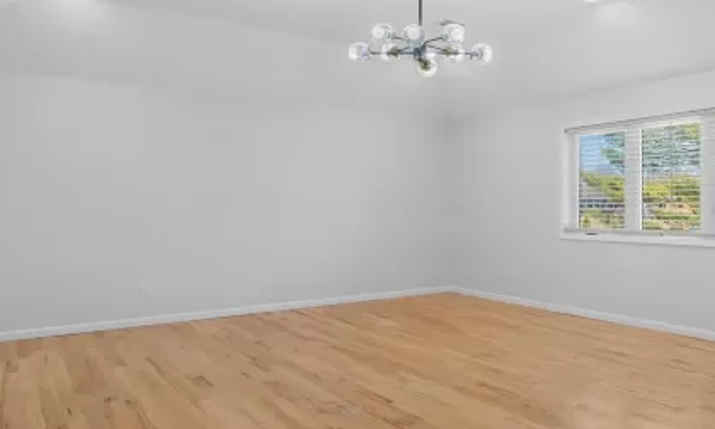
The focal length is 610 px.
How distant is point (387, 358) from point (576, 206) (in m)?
3.16

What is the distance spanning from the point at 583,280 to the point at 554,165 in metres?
1.34

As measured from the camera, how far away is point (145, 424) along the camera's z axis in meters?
3.52

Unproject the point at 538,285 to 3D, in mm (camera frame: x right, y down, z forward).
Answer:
(2141, 831, 6954)

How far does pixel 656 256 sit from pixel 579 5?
247 centimetres

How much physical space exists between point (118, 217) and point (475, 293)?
428 centimetres

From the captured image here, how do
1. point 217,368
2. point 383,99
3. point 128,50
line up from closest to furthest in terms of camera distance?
point 217,368, point 128,50, point 383,99

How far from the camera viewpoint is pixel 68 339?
594cm

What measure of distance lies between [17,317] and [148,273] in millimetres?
1127

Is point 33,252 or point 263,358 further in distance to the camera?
point 33,252

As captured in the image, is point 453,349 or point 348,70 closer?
point 453,349

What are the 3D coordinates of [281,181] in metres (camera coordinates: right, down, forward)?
(-0.82, -0.38, 7.20)

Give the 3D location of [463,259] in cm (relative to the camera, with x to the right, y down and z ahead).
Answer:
(147, 61, 818)

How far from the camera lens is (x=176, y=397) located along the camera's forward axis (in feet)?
13.1

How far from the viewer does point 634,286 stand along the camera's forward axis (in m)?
5.77

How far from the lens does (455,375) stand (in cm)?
426

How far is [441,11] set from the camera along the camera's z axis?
5.25 metres

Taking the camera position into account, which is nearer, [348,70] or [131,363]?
[131,363]

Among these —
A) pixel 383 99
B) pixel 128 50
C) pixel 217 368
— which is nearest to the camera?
pixel 217 368

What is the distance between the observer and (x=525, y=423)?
3.24 metres

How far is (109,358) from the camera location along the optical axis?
16.9ft

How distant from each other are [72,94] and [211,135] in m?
1.30

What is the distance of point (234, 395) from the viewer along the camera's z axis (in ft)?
13.1
